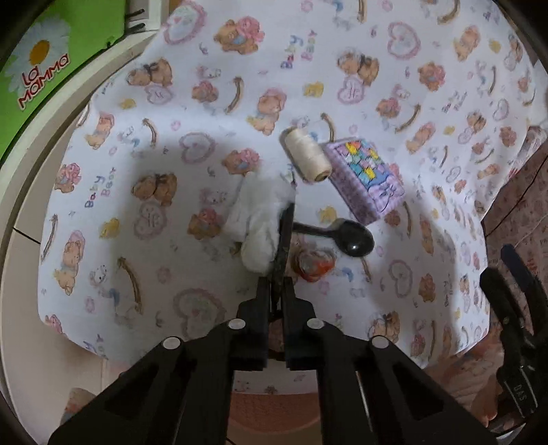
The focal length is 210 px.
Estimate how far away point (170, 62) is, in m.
0.101
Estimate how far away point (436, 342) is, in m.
0.144
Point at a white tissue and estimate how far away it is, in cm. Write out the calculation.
Location: (252, 223)
Edge pixels: (242, 261), (272, 176)
Span in pixels = sqrt((272 - 242)**2 + (261 - 176)**2) = 90 px
Actual span ~ 6.0 cm
Depth = focal length * actual span / span in pixels = 210 * 6.0 / 90 = 14.0 cm
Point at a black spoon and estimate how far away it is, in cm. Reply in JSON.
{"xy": [351, 237], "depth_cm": 15.6}
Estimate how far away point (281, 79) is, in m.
0.137
